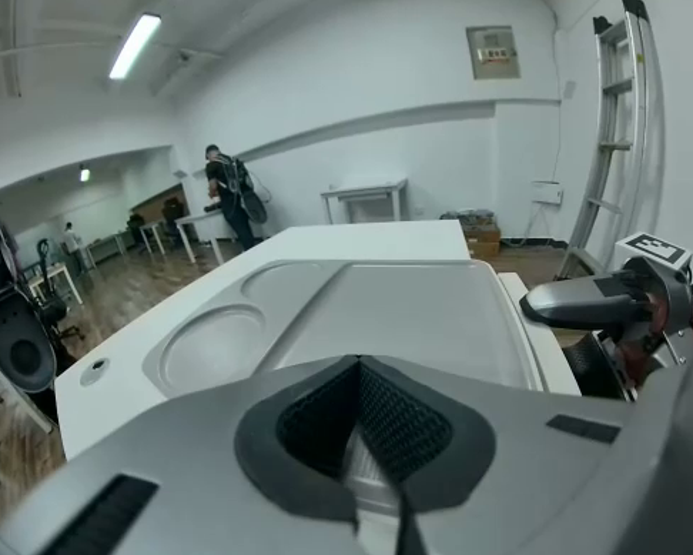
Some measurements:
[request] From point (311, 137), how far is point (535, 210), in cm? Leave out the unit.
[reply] 276.3
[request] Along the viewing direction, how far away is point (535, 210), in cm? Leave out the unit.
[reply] 178.4
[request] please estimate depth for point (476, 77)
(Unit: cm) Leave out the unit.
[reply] 133.9
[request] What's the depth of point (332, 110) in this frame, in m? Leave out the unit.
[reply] 2.024
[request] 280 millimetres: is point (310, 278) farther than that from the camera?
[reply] Nope
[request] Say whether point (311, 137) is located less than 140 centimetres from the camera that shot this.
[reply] Nope
